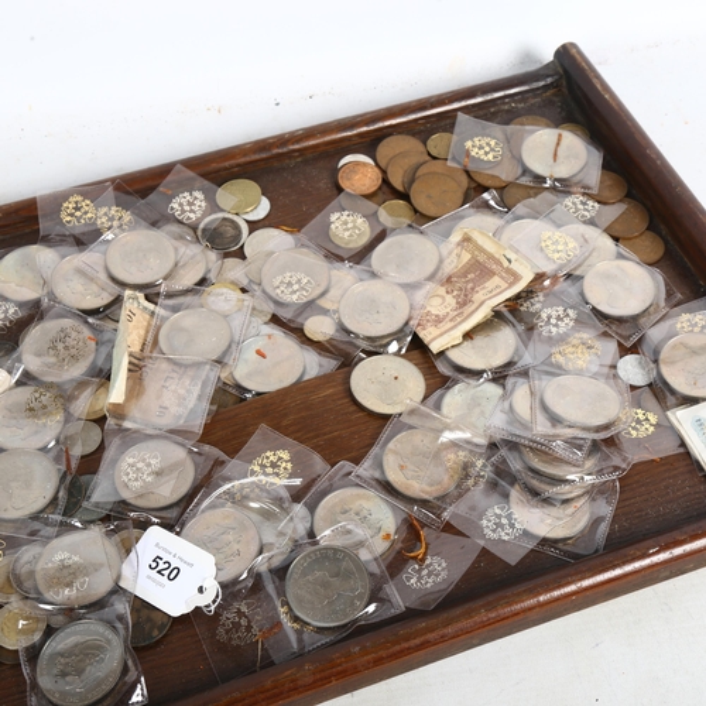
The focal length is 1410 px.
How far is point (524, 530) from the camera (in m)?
0.669
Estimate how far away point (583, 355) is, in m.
0.713
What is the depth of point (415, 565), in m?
0.662
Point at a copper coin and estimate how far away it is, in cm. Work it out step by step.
Position in the image: (437, 195)
Opposite edges: (410, 192), (462, 196)
Apparent size = sqrt((462 - 410)**2 + (196 - 192)**2) = 52 px
True size ~ 2.9 cm
Distance from the camera = focal length * true size / apparent size = 1410 * 2.9 / 52 = 78.6 cm
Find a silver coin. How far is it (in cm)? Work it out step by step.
Position in the image: (78, 568)
Opposite edges: (38, 588), (116, 549)
Apparent size = sqrt((116 - 38)**2 + (588 - 549)**2) = 87 px
True size ~ 4.0 cm
Distance from the camera = focal length * true size / apparent size = 1410 * 4.0 / 87 = 64.8 cm
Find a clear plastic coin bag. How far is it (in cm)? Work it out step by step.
Position in the image: (527, 154)
Opposite edges: (452, 140), (599, 168)
Apparent size = sqrt((599 - 452)**2 + (168 - 140)**2) = 150 px
True size ~ 8.3 cm
Distance from the camera = focal length * true size / apparent size = 1410 * 8.3 / 150 = 78.0 cm
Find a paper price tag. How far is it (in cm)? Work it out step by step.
Position in the image: (170, 572)
Opposite edges: (130, 555), (216, 593)
Apparent size = sqrt((216 - 130)**2 + (593 - 555)**2) = 94 px
True size ~ 4.3 cm
Distance from the camera = focal length * true size / apparent size = 1410 * 4.3 / 94 = 64.5 cm
